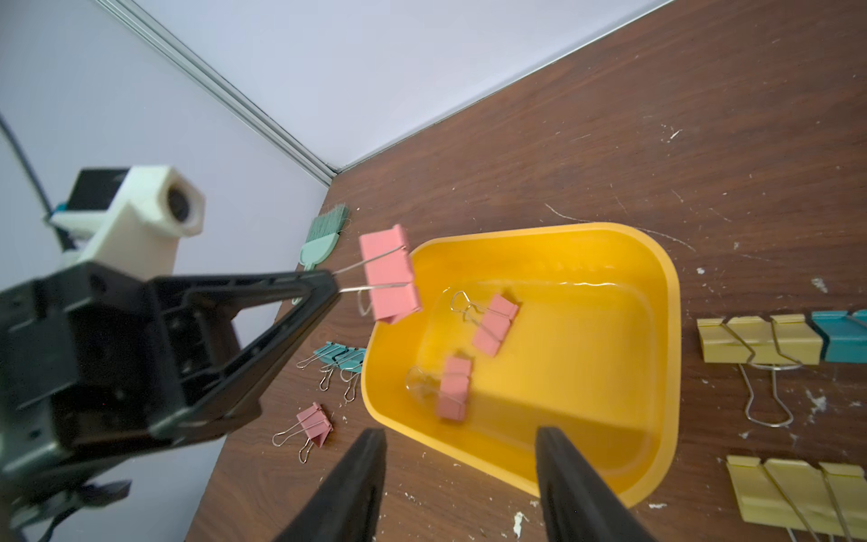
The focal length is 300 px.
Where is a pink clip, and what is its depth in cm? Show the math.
Pixel: (395, 301)
Endpoints: (380, 231), (399, 319)
Apparent size = √((399 - 380)² + (319 - 231)²) = 90 px
True size ≈ 5.4 cm
Depth = focal length · true size / apparent size = 300 · 5.4 / 90 = 18.0 cm
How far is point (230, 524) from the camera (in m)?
0.410
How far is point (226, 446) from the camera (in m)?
0.498
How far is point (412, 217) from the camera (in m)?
0.484
